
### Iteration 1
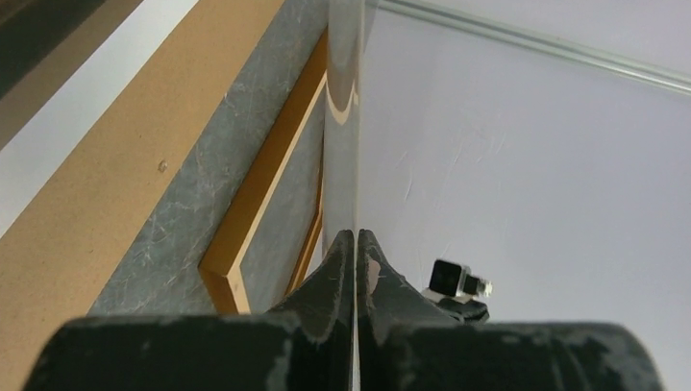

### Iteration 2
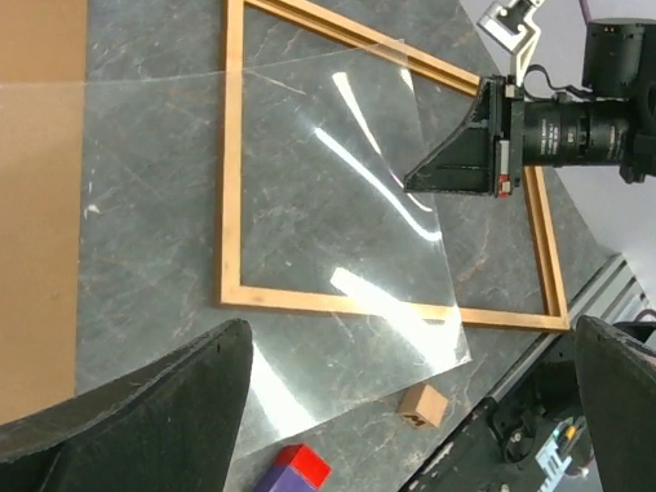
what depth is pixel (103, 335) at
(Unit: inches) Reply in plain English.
It's 16.5 inches away.
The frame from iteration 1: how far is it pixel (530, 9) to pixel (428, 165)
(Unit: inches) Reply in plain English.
Roughly 14.0 inches.
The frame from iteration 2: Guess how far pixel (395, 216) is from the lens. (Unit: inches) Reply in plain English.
Maybe 23.3 inches.
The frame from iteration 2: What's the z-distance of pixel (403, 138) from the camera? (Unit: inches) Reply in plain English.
Maybe 25.1 inches.
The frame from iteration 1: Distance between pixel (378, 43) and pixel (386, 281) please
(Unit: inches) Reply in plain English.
Straight line: 33.1 inches.
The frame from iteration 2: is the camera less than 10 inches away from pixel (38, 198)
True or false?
false
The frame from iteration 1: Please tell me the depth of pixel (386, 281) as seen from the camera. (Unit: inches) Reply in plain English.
The camera is 3.8 inches from pixel (386, 281).
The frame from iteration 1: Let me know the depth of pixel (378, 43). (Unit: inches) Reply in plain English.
I'd say 34.0 inches.
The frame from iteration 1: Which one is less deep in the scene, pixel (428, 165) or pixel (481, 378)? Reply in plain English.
Pixel (481, 378) is nearer the lens.
